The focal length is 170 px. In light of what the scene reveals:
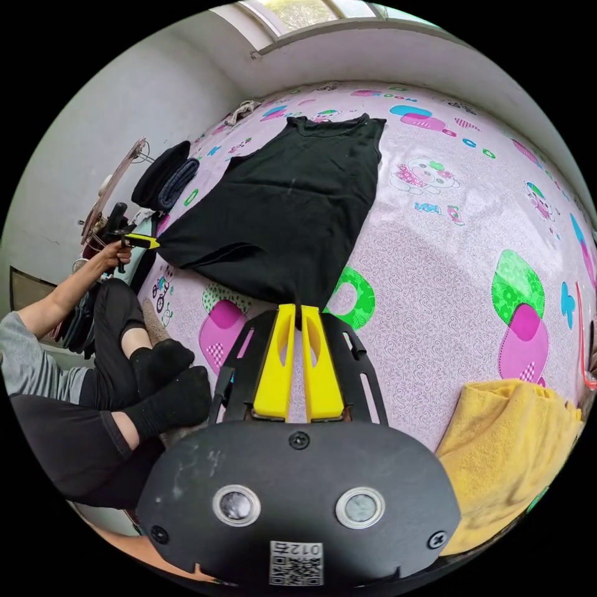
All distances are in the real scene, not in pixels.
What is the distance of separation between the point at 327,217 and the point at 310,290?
185 millimetres

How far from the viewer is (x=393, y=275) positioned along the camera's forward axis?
0.304 metres

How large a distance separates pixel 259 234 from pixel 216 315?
270mm

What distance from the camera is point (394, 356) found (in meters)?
0.278

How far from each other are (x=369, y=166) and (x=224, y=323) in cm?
59.7

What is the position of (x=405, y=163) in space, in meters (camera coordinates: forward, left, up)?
(0.326, -0.287, 0.386)

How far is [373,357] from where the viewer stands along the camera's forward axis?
29.3cm

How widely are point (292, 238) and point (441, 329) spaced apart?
38.1cm

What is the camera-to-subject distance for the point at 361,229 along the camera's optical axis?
0.347 m

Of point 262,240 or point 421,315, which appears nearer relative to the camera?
point 421,315

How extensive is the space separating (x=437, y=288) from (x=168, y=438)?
3.262ft

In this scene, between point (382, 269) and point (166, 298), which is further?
point (166, 298)

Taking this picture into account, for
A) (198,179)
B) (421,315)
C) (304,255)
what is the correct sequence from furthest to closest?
(198,179)
(304,255)
(421,315)

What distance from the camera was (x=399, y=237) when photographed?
0.310 m

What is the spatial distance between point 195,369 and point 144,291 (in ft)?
2.735

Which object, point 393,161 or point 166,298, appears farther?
point 166,298

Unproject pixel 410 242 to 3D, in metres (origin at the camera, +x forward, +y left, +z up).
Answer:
(0.297, -0.225, 0.130)

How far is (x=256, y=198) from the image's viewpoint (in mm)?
496

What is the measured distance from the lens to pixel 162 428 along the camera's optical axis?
42.4 centimetres

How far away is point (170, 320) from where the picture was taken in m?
0.625

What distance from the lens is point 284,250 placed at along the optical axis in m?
0.416

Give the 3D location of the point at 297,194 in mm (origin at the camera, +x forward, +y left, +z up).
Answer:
(435, 5, 316)

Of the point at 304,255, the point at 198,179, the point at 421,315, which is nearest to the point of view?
the point at 421,315
